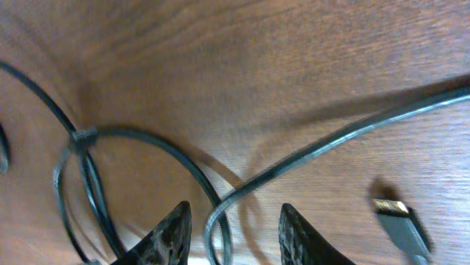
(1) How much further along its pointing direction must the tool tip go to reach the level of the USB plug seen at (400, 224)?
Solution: approximately 0.012 m
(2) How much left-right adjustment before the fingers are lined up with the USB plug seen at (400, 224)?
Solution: 0.080 m to the right
